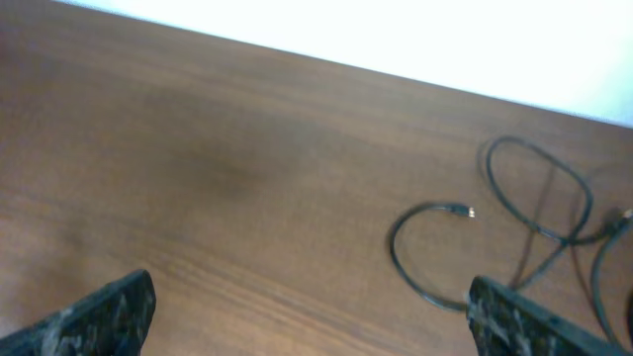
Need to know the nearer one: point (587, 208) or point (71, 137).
point (587, 208)
